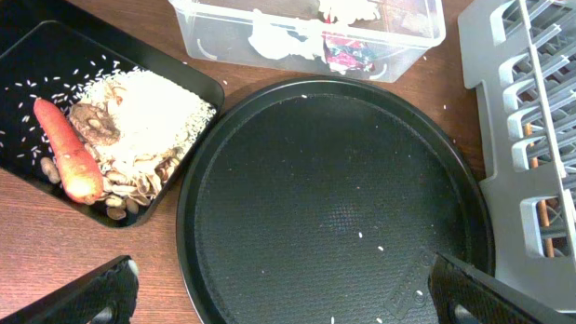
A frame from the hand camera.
What's nearer the camera in this picture, the spot at pixel (185, 302) or the spot at pixel (304, 227)? The spot at pixel (185, 302).
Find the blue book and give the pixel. Can't see any blue book.
Which is farther away in this picture, the spot at pixel (85, 199) or the spot at pixel (411, 141)? The spot at pixel (411, 141).
Is there a carrot in view? Yes.
Point to a red wrapper. (349, 52)
